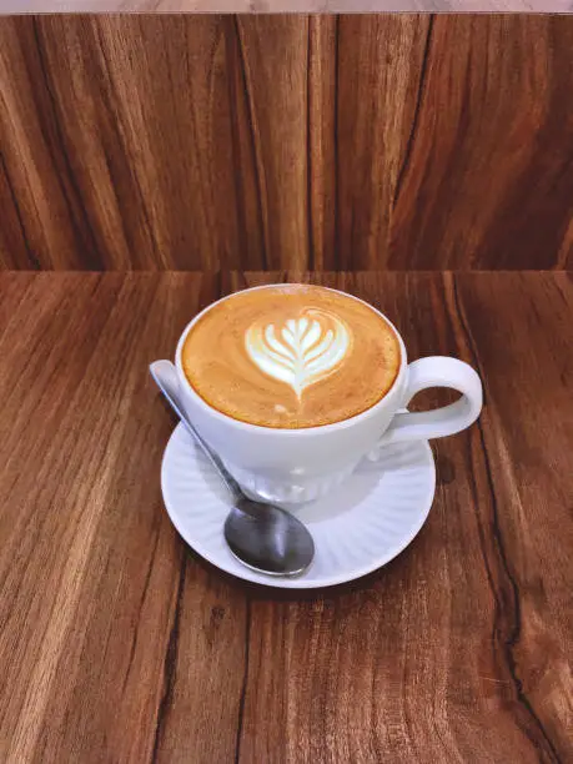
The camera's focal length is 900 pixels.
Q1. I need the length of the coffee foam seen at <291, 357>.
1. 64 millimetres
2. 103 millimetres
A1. 2.

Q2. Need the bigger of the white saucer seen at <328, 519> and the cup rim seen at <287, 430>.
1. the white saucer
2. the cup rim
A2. 1.

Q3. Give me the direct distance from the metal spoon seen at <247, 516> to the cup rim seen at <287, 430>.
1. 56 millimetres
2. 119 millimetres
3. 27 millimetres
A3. 1.

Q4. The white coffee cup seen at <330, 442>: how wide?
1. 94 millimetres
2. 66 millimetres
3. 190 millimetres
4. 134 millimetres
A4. 1.

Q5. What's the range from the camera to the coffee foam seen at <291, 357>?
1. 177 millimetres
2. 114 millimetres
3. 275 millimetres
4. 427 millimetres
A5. 4.

